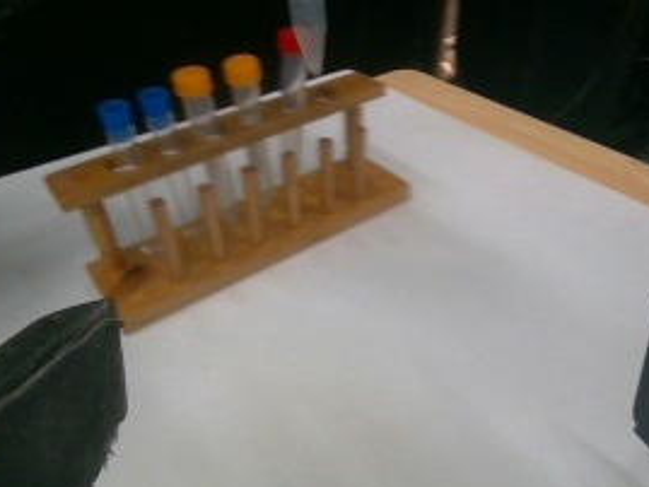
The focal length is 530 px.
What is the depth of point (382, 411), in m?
0.28
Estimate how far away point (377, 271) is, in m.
0.36
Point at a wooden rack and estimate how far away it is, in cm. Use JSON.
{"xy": [324, 198], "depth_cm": 38.2}
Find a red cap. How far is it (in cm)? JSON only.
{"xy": [288, 44], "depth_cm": 33.1}
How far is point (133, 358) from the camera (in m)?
0.31
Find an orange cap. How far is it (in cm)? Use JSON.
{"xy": [189, 78], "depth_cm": 30.6}
